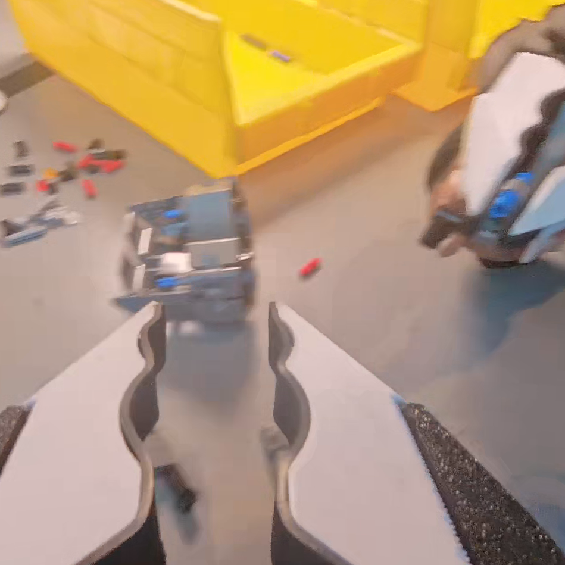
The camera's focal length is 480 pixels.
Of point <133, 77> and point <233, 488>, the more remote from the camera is point <133, 77>.
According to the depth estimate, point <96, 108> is 40 centimetres from the camera.
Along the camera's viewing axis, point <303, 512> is 7 centimetres out.
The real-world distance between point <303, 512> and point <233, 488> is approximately 14 centimetres.
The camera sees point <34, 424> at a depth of 8 centimetres.
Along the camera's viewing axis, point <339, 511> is 7 centimetres out.
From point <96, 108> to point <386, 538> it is 41 centimetres.
